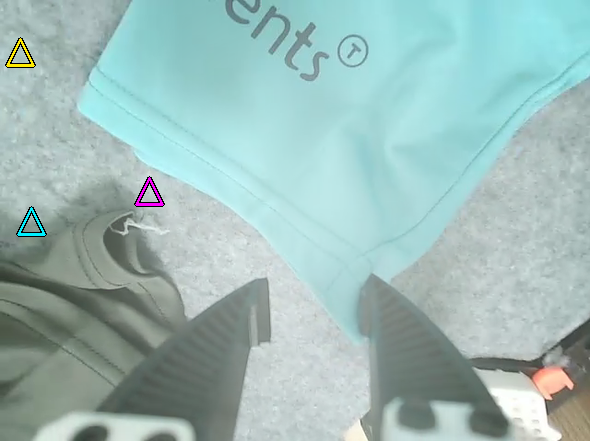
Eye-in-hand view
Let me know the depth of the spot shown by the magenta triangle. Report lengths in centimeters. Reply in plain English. I'd estimate 19.1 centimetres.
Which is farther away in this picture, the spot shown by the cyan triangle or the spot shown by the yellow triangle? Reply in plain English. It would be the spot shown by the cyan triangle.
